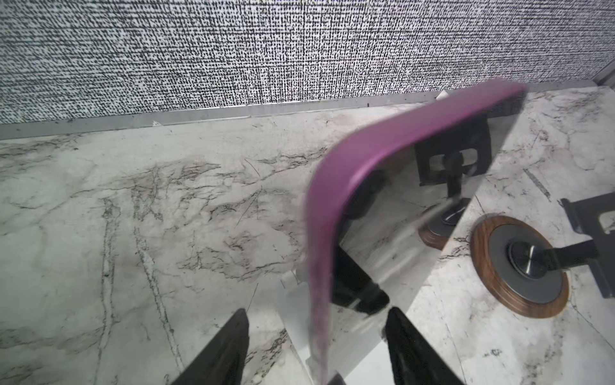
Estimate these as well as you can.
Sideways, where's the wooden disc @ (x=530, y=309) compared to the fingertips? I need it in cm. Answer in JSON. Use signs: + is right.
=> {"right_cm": 19.7}
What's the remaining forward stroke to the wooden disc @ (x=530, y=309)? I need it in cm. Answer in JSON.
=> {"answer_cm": 6.9}
